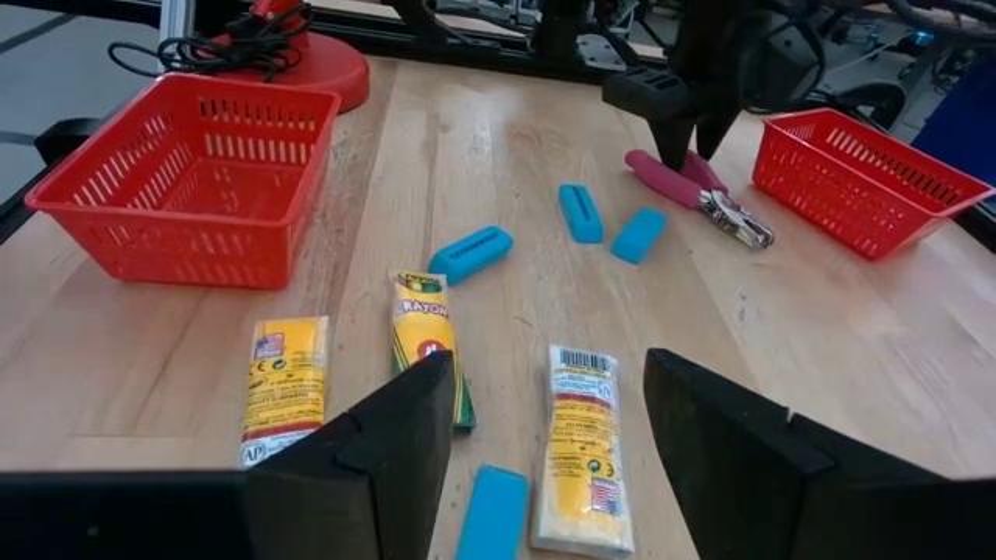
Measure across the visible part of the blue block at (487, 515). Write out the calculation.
Physical size: about 2.3 cm
Edges: (466, 510), (524, 525)
Apparent size = sqrt((524 - 466)^2 + (525 - 510)^2) = 60 px
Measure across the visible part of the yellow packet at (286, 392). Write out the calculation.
Physical size: about 3.1 cm
Edges: (248, 390), (323, 395)
Apparent size = sqrt((323 - 248)^2 + (395 - 390)^2) = 75 px
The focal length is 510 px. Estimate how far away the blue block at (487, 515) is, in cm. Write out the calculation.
Depth = focal length * physical size / apparent size = 510 * 2.3 / 60 = 19.6 cm
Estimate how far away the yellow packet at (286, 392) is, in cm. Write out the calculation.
Depth = focal length * physical size / apparent size = 510 * 3.1 / 75 = 21.1 cm
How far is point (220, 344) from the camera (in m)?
0.249
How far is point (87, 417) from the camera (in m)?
0.211
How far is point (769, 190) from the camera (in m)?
0.450
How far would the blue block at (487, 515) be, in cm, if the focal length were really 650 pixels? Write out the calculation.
Depth = focal length * physical size / apparent size = 650 * 2.3 / 60 = 24.9 cm
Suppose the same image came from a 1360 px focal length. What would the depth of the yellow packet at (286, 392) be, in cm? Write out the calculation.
Depth = focal length * physical size / apparent size = 1360 * 3.1 / 75 = 56.2 cm
